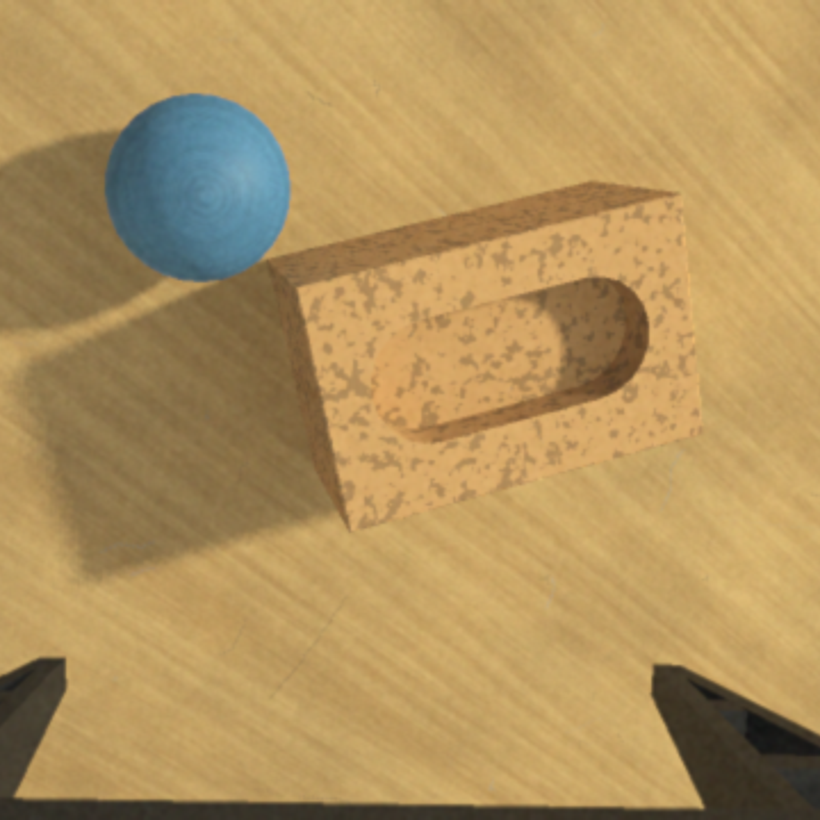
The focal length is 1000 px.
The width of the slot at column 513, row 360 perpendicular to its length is 3.0 cm.
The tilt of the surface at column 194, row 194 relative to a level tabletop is 7 degrees.
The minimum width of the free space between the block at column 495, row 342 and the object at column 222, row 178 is 0.6 cm.
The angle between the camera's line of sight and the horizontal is 67 degrees.
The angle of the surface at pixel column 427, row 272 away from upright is 89 degrees.
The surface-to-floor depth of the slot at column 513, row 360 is 1.2 cm.
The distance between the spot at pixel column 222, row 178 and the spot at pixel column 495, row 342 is 7.8 cm.
